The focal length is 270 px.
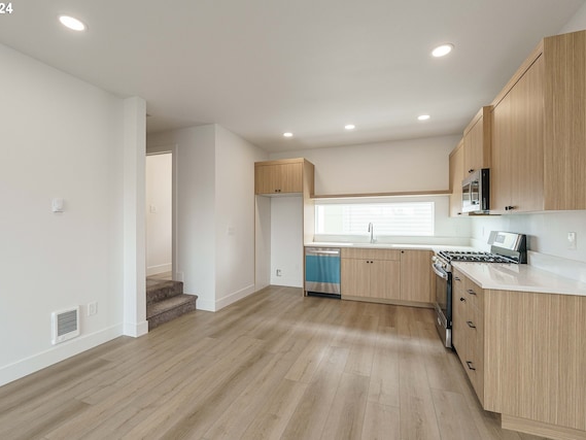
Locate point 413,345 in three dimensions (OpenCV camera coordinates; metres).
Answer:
(1.25, 1.30, 2.80)

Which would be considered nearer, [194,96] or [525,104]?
[525,104]

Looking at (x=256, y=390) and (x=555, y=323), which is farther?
(x=256, y=390)

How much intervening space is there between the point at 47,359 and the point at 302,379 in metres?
2.24

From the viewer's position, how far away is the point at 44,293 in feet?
7.90

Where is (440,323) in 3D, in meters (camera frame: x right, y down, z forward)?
(1.63, 1.13, 2.99)

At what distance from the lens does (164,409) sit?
1857mm

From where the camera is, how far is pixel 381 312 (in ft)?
12.6

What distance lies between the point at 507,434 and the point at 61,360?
11.5ft

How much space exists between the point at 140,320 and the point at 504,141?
3913 mm

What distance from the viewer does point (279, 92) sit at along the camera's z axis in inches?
115

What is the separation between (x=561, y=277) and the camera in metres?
1.86

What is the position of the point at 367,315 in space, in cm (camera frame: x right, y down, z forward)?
(102, 131, 371)

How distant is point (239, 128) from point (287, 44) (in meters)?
2.10

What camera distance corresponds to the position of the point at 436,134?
14.3 feet

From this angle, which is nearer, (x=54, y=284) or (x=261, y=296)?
(x=54, y=284)

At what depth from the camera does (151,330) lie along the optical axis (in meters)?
3.21

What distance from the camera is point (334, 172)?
5101 millimetres

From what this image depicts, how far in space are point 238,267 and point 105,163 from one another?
233 centimetres

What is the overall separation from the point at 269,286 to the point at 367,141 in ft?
10.7

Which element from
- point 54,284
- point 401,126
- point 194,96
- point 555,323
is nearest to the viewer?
point 555,323

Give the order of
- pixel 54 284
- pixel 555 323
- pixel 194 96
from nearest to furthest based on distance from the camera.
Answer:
pixel 555 323 → pixel 54 284 → pixel 194 96

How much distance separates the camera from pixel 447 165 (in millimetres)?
4437
